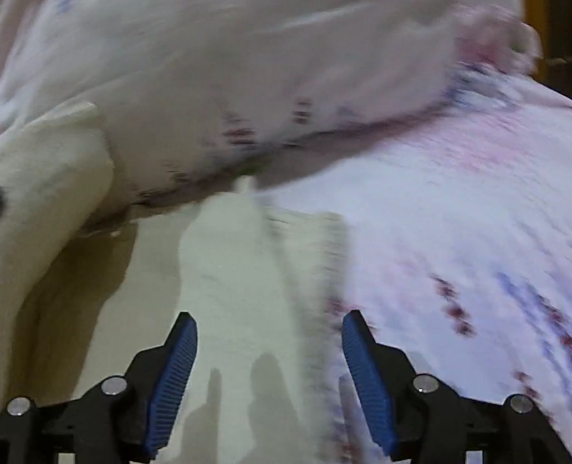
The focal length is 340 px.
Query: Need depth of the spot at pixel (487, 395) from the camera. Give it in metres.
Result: Roughly 0.132 m.
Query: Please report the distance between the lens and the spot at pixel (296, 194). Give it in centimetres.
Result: Depth: 27.5 cm.
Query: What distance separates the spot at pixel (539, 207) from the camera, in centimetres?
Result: About 19.8 cm.
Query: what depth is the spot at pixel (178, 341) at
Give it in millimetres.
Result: Around 97 mm.
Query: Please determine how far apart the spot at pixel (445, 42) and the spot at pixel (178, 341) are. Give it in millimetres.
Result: The distance is about 317 mm.
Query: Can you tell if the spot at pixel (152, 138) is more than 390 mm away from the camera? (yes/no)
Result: No
